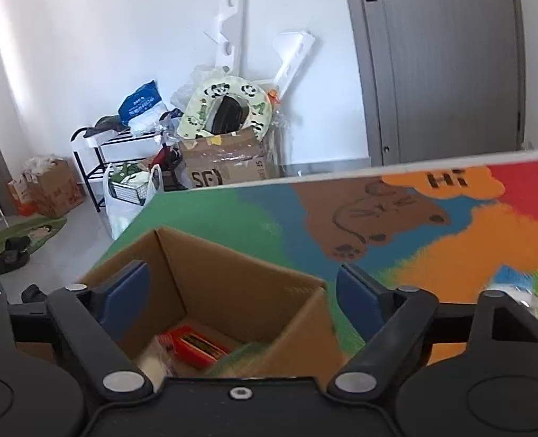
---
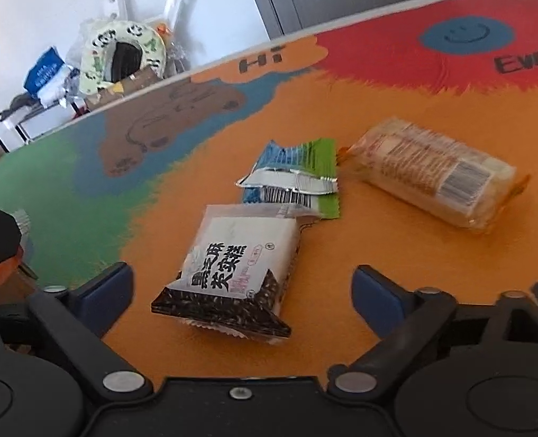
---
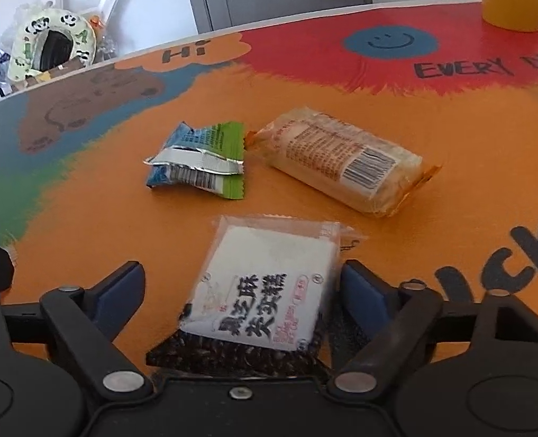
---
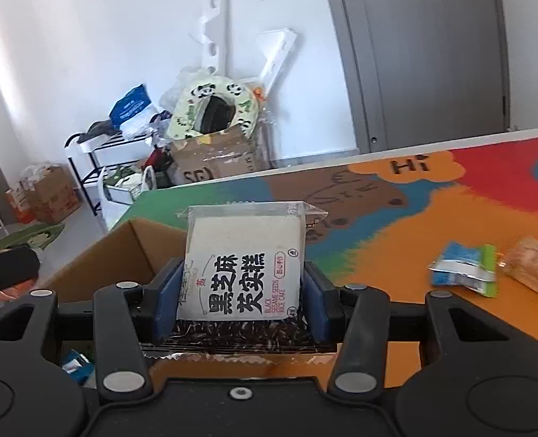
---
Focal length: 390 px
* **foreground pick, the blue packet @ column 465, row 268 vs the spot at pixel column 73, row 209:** The blue packet @ column 465, row 268.
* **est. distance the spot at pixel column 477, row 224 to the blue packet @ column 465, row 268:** 0.10m.
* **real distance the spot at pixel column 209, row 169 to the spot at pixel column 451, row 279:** 1.60m.
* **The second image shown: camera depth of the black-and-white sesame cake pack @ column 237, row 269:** 0.16m.
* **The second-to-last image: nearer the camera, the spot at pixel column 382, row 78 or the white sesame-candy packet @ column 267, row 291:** The white sesame-candy packet @ column 267, row 291.
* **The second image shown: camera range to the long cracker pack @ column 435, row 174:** 0.17m.
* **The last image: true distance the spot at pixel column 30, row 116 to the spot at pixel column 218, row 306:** 2.68m.
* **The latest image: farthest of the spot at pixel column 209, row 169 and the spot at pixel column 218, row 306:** The spot at pixel column 209, row 169.
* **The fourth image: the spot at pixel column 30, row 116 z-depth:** 2.20m.
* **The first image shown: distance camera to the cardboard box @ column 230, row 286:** 0.28m.
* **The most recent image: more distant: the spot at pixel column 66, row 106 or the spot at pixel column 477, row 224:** The spot at pixel column 66, row 106.
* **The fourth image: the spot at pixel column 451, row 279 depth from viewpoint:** 0.31m.
